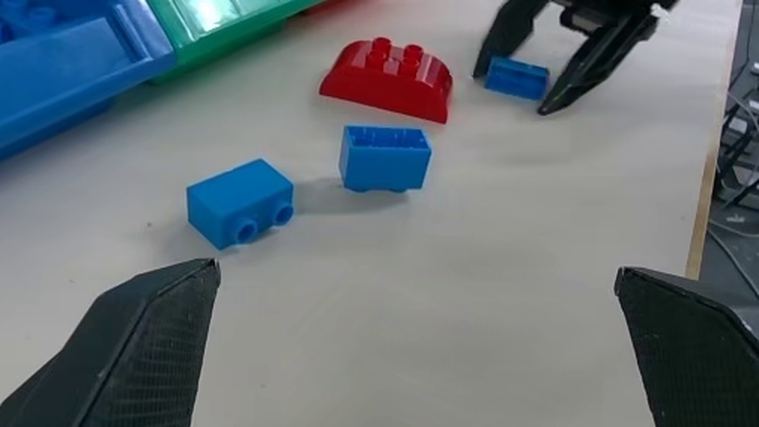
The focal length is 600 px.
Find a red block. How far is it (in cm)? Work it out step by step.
Location: (409, 81)
Opposite edges: (335, 62), (450, 89)
Apparent size = √((450 - 335)² + (89 - 62)²) = 118 px
Actual size ≈ 5.4 cm
Distance from the camera = focal length · actual size / apparent size = 600 · 5.4 / 118 = 27.5 cm
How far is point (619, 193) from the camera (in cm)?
24.9
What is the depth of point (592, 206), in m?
0.239
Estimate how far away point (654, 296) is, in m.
0.091
